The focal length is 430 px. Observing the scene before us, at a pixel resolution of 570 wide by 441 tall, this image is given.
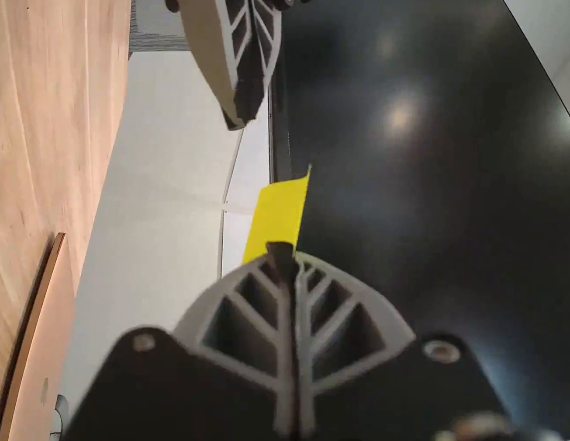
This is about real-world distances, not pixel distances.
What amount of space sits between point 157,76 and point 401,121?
7.063 feet

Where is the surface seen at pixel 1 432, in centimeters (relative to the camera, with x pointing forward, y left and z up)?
(35.2, 24.5, -19.1)

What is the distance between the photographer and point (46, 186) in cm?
43.1

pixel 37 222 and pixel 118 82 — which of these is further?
pixel 118 82

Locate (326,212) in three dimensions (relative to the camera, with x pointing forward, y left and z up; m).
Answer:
(0.344, -0.033, 0.006)

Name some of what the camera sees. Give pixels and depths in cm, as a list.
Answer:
- single sticky note [278,214]: 16.4 cm

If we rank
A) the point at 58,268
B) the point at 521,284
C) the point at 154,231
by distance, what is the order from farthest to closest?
1. the point at 154,231
2. the point at 58,268
3. the point at 521,284

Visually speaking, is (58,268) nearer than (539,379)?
No

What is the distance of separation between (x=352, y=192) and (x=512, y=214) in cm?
15.2

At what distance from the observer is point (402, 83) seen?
0.433m

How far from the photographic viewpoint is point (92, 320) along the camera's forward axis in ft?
8.118

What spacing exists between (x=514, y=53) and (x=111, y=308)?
2.531m

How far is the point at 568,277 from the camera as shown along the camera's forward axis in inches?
14.00

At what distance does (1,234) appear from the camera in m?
0.328

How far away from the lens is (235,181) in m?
2.948

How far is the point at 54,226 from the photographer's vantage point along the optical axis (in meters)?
0.487

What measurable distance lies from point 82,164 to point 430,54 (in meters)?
0.485

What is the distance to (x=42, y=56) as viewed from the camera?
1.124 feet
